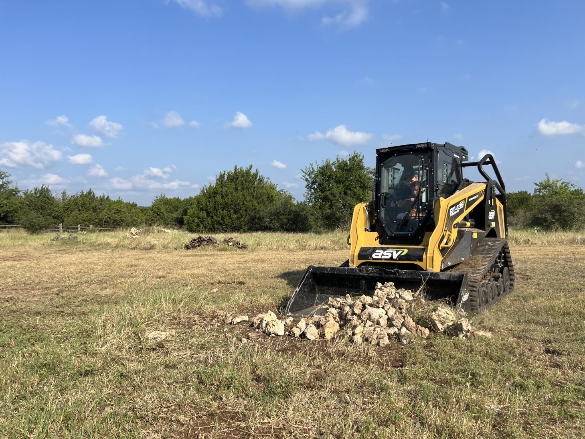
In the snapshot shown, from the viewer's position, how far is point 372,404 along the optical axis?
3035 millimetres

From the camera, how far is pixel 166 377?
11.5 ft

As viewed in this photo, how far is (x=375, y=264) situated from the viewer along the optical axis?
679cm

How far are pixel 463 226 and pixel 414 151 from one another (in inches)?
56.6

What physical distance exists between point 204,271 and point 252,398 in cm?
796

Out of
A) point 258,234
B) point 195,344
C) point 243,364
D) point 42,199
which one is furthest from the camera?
point 42,199

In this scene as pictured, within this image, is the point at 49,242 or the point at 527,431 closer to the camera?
the point at 527,431

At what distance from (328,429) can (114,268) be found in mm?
10259

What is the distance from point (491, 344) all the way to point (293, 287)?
14.3ft

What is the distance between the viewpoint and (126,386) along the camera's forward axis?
3359mm

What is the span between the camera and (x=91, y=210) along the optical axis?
42250 mm

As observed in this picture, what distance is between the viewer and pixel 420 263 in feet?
20.3

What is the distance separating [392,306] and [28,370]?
12.6ft

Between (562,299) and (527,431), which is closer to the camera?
(527,431)

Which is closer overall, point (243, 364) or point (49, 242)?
point (243, 364)

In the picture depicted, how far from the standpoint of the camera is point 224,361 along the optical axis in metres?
3.80

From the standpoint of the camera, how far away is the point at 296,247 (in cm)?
1841

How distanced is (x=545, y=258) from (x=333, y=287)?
9.79 meters

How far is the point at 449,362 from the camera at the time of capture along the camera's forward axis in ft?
12.7

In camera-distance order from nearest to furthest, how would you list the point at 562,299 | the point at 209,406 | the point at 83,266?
the point at 209,406 → the point at 562,299 → the point at 83,266

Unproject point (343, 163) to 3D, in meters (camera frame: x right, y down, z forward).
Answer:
(3.46, -3.83, 28.95)

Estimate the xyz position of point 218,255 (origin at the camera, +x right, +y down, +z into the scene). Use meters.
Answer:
(-2.78, 1.36, 15.86)

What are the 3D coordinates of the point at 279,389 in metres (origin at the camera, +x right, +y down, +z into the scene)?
(-0.10, 1.31, 3.25)
